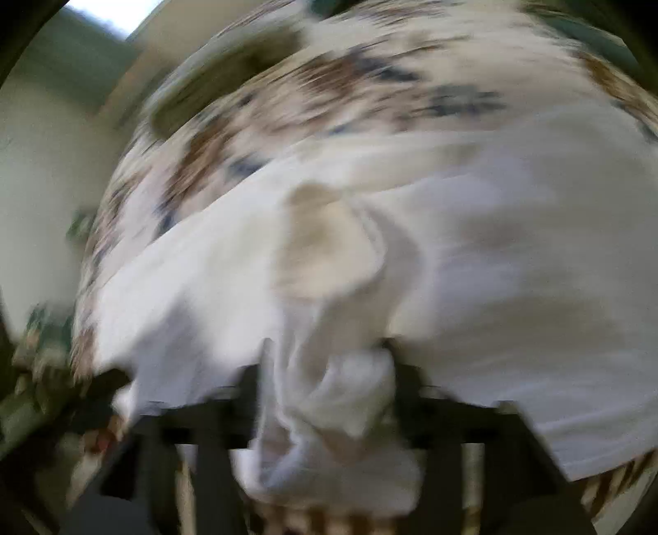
[INFO] nearer the camera, pixel (443, 411) or pixel (435, 481): Pixel (435, 481).
[INFO] estimated 3D distance, pixel (415, 411) to pixel (407, 415): 0.3 centimetres.
[INFO] pixel (248, 404) camera range: 7.4 centimetres.
[INFO] pixel (415, 411) z distance from camera: 6.9 centimetres.
[INFO] pixel (410, 407) observed depth: 7.1 centimetres.
